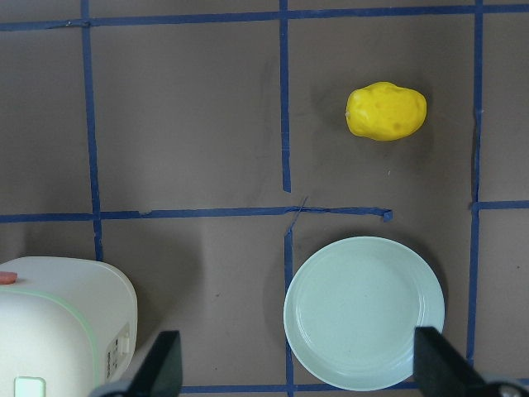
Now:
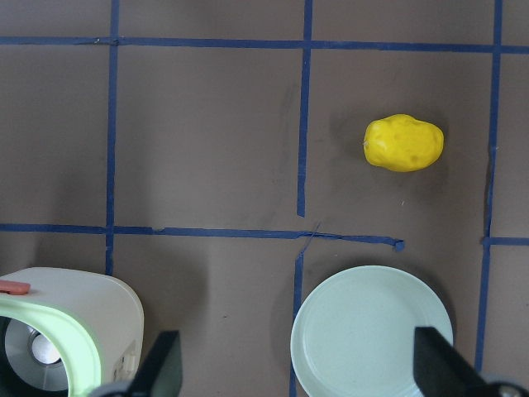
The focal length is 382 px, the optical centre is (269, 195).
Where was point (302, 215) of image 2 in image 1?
[289, 190]
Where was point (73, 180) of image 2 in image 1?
[55, 168]
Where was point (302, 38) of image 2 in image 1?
[278, 9]
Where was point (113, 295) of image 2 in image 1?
[103, 280]
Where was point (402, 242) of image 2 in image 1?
[391, 212]
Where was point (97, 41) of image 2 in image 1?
[68, 24]
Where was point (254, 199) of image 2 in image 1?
[240, 177]
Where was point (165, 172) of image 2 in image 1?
[148, 155]
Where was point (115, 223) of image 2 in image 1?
[101, 209]
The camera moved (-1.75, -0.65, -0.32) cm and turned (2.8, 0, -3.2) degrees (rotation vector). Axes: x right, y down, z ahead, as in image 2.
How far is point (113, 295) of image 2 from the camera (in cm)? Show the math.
In image 1: (103, 280)
Lens distortion: small
With the camera's turn undone = (103, 280) rotated by (-2.8, 0, 3.2) degrees = (96, 290)
Shift in x = 96 - 113 = -17 px
Pixels from centre = 96 - 269 = -173 px
Depth = (focal length × move right - pixels from centre × move ahead) / shift = (382 × (-1.75) - (-173) × (-0.32)) / (-17) = (-668.5 - 55.36) / (-17) = -723.86 / (-17) = 42.6 cm
